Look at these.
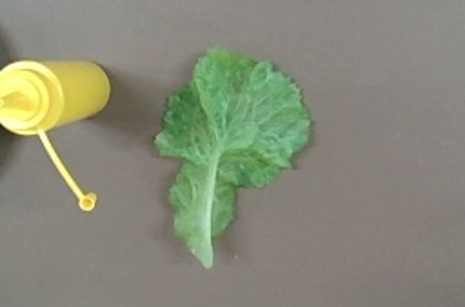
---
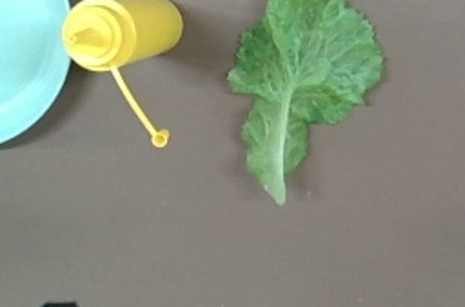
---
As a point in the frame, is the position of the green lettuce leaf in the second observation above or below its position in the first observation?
above
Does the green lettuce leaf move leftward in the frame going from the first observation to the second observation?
no
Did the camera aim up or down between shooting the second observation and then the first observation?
up
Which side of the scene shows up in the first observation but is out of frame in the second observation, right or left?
right
